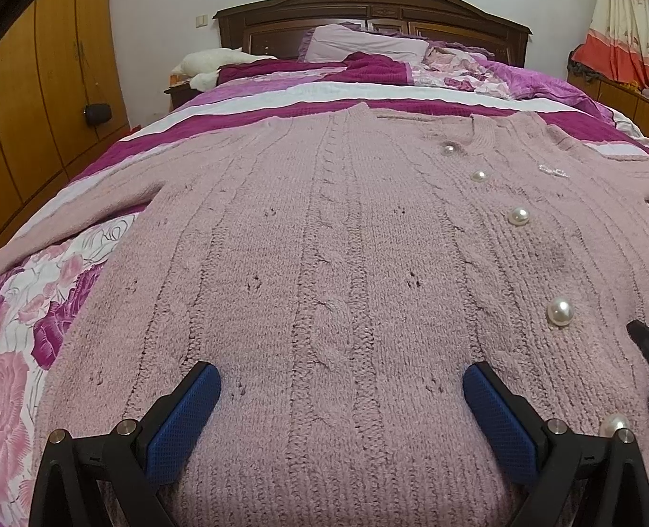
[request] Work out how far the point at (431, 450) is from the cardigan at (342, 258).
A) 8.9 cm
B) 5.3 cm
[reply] A) 8.9 cm
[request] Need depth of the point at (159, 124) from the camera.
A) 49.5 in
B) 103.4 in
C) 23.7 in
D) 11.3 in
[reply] C) 23.7 in
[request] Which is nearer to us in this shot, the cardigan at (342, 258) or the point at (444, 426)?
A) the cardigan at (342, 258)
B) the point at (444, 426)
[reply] B) the point at (444, 426)
